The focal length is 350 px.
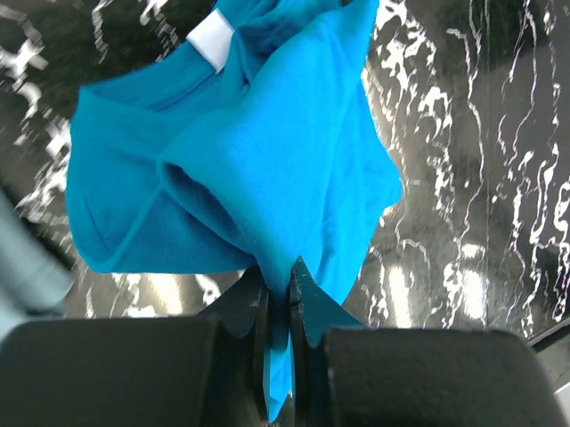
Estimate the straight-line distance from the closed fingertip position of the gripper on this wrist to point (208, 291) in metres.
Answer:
0.157

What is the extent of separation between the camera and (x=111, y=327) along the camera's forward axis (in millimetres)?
33

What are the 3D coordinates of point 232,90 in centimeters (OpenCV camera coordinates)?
(-3.3, -7.9, 21.7)

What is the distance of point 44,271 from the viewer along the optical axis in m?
0.217

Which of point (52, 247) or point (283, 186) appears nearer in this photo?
point (283, 186)

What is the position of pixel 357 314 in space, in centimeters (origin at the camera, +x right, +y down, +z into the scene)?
(1.7, 2.3, 8.3)

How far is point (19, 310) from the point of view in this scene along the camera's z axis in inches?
7.95

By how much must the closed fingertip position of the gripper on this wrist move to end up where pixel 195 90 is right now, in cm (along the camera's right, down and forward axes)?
(-5.6, -9.9, 6.9)

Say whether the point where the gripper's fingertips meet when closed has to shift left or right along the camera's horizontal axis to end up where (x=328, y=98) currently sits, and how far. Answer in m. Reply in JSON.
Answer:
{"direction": "right", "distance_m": 0.024}

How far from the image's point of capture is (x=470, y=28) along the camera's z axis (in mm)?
290

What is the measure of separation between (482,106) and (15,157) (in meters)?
0.372

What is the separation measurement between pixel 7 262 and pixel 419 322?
0.386 metres

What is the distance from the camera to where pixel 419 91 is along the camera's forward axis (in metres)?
0.293

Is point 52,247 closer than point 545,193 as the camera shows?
Yes

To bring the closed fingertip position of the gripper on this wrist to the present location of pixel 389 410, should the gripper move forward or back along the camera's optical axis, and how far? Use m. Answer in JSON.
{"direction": "back", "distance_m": 0.114}

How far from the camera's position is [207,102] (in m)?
0.218

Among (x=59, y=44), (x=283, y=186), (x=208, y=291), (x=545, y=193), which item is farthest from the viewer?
(x=545, y=193)

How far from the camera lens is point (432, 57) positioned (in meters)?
0.286

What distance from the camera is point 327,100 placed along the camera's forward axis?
0.184 m

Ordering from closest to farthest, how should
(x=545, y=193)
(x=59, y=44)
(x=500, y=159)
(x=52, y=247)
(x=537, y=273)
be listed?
(x=59, y=44)
(x=52, y=247)
(x=500, y=159)
(x=545, y=193)
(x=537, y=273)

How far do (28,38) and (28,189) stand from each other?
89 mm

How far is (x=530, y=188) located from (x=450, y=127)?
0.489 ft

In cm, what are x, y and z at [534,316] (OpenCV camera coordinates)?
(34.9, 14.0, 48.2)

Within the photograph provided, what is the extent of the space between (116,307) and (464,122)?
13.40 inches

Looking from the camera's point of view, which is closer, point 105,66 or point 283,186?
point 283,186

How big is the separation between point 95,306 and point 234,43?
0.212m

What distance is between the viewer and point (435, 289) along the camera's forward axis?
0.387 m
